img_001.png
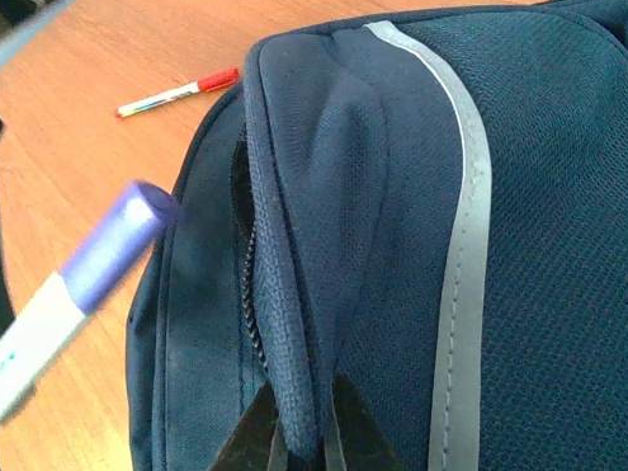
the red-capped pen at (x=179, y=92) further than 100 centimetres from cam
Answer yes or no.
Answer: No
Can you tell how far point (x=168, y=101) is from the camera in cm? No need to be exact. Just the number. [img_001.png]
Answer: 49
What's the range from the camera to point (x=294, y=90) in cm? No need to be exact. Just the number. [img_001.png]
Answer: 13
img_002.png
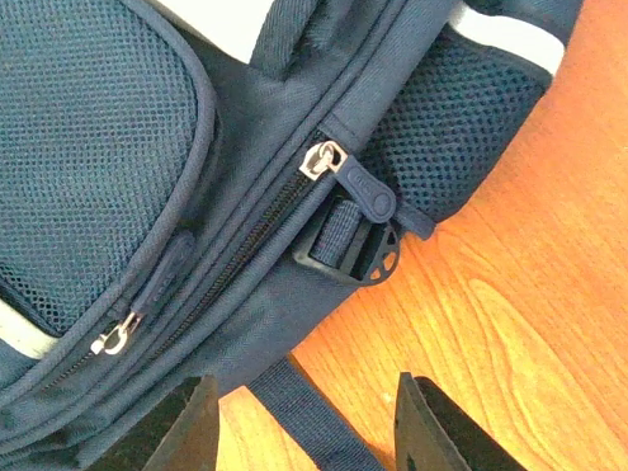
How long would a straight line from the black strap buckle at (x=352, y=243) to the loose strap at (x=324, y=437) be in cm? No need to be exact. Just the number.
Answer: 10
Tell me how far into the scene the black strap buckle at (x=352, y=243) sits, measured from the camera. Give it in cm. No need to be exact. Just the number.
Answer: 19
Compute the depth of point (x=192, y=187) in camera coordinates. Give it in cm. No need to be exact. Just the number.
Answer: 15
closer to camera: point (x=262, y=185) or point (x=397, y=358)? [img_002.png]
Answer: point (x=262, y=185)
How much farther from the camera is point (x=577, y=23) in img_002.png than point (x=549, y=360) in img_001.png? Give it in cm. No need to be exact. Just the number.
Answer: 10
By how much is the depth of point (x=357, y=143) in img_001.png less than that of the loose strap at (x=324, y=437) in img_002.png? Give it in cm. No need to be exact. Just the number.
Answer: 10
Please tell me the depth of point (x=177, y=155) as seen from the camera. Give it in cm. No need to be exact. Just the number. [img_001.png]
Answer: 46
